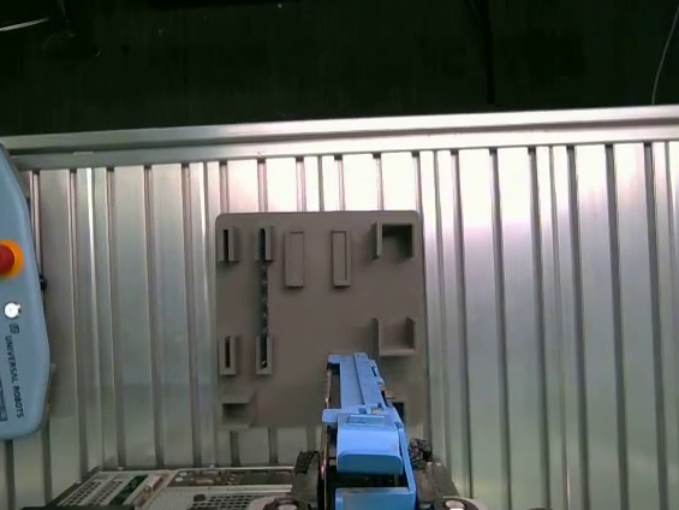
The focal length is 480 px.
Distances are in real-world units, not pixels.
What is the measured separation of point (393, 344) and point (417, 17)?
115.6cm

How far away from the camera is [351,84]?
1.331 metres

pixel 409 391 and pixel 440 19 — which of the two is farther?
pixel 440 19

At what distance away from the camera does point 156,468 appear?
475 mm

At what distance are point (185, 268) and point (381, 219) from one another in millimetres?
206

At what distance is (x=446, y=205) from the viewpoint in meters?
0.489

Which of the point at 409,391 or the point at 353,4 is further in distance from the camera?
the point at 353,4

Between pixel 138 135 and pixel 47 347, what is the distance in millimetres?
229

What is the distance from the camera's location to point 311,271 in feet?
1.555

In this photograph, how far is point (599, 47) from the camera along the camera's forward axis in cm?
135.6

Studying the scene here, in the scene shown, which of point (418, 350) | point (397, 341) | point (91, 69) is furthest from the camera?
point (91, 69)

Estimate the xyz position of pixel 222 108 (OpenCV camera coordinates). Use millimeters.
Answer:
(-324, -404, 1327)

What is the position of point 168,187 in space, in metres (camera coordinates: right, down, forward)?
(-0.176, -0.070, 0.489)

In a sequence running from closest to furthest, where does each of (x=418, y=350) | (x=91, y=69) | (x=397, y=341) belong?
(x=418, y=350)
(x=397, y=341)
(x=91, y=69)

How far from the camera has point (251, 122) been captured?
1.330m

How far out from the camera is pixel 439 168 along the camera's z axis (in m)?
0.491

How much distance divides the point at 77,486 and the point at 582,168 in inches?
23.09

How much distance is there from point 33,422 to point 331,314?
306 millimetres

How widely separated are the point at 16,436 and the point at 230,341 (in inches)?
8.86

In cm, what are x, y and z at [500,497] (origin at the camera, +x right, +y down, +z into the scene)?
(16.6, 24.9, 47.8)

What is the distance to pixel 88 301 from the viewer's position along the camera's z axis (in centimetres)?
48.4

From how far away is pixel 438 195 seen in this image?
0.490 meters

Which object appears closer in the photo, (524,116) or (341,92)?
(524,116)
